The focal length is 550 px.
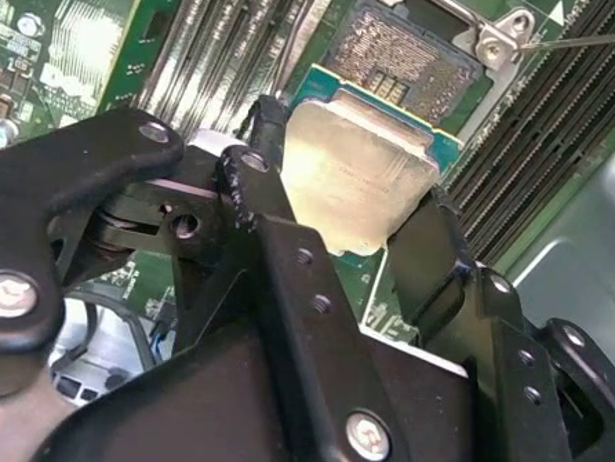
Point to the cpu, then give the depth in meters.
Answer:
(357, 170), 0.142 meters

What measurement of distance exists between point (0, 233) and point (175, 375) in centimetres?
2.7

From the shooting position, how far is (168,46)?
0.186 m

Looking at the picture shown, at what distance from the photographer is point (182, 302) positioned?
0.105 metres

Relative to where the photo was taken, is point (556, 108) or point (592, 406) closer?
point (592, 406)

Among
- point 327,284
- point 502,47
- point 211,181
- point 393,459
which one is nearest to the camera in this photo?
point 393,459

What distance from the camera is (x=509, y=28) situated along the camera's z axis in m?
0.184

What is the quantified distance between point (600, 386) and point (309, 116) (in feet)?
0.278

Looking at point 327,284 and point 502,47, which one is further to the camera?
point 502,47

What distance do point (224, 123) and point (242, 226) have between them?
0.389 feet

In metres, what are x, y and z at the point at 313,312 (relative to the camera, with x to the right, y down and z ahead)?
(0.001, 0.011, 0.075)

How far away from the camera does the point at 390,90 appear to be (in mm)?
197

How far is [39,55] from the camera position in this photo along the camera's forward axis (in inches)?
7.60

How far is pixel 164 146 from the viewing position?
10.1 cm

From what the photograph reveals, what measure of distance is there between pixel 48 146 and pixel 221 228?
0.034 meters

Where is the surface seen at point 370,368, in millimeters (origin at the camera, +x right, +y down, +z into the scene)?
(8, 18, 72)

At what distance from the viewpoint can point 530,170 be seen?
210mm

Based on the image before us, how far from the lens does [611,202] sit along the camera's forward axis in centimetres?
20.3
